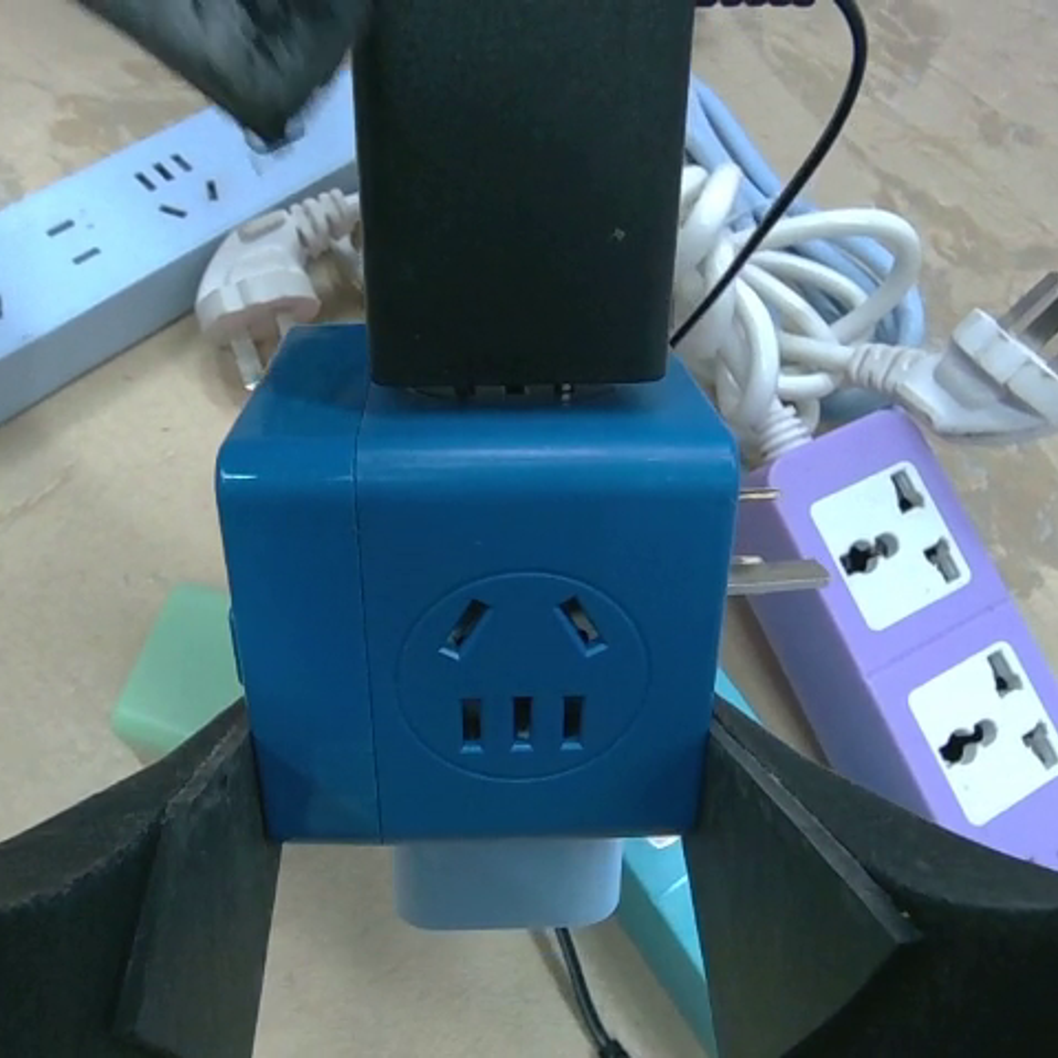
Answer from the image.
Query: Is the blue cube socket at 477,545's width under 3 cm? Return a boolean.
Result: False
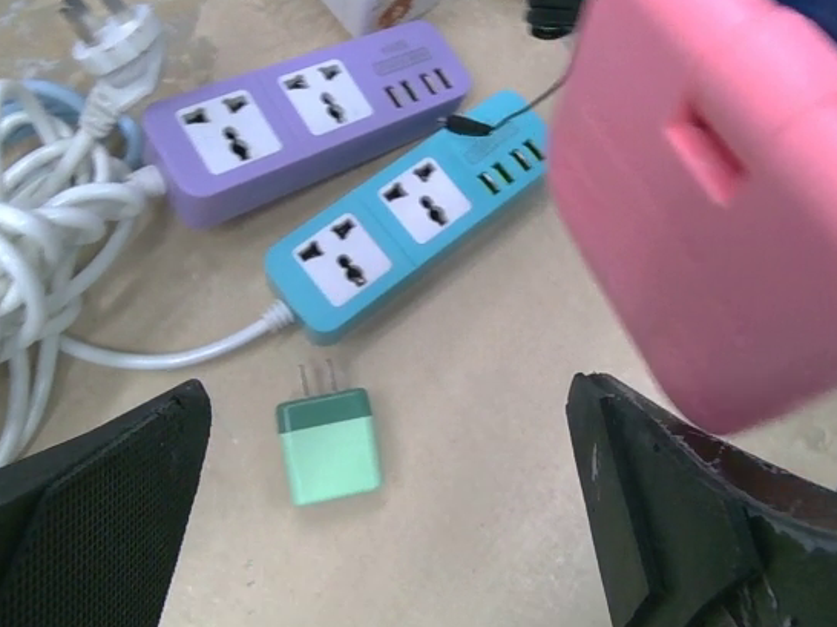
Query: Is the blue power strip at 399,221's width under 2 cm? Return a boolean.
Result: False
